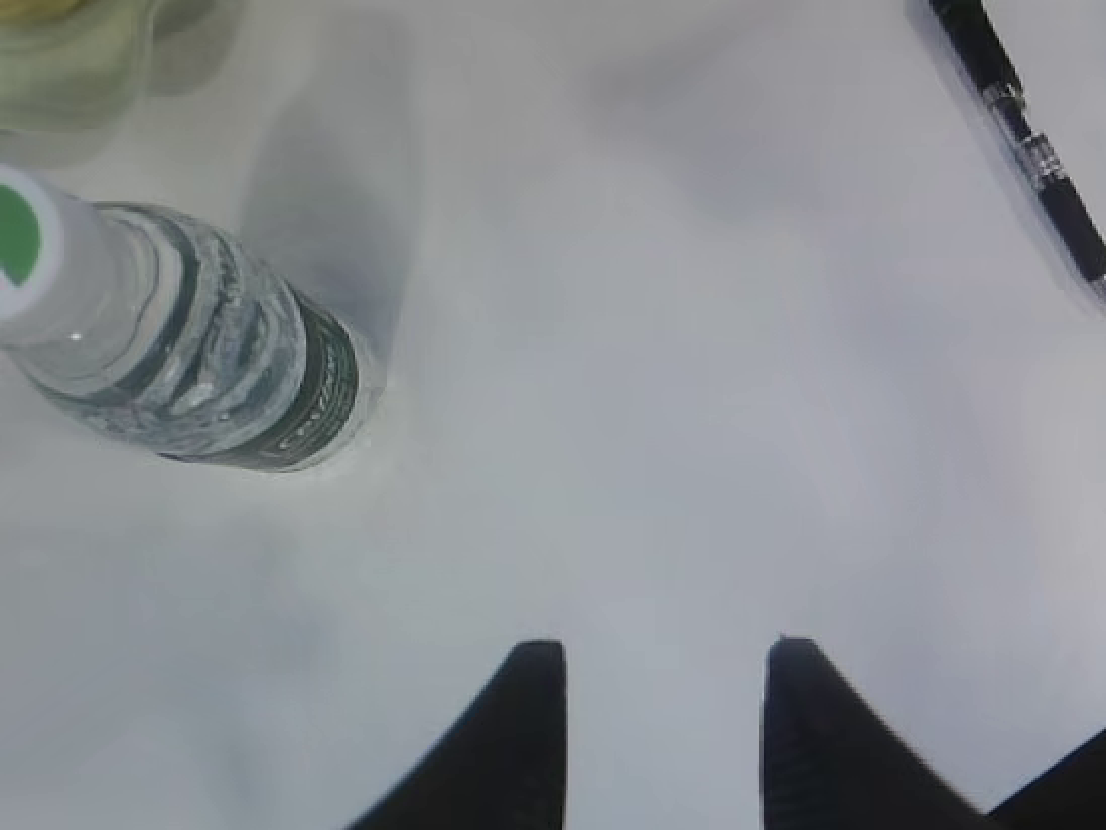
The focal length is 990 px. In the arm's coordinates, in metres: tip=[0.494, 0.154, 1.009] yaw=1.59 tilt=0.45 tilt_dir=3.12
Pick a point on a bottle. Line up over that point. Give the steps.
Bottle: at (158, 333)
Going straight down, the gripper lands at: (642, 590)
Error right in the picture ~ -0.111 m
Error up in the picture ~ 0.065 m
Picture right, in the arm's axes = (cos(yaw), sin(yaw)) = (cos(1.59), sin(1.59)) = (-0.019, 1.000)
Picture up, in the arm's axes = (-sin(yaw), cos(yaw)) = (-1.000, -0.019)
Move = error right * picture right + error up * picture up = -0.111 * (-0.019, 1.000) + 0.065 * (-1.000, -0.019) = (-0.063, -0.112) m
New position = tip + move = (0.494, 0.154) + (-0.063, -0.112) = (0.431, 0.042) m
Length of the move = sqrt((-0.063)**2 + (-0.112)**2) = 0.129 m
Lined up already (within 0.02 m)? 0.129 >= 0.02, so no
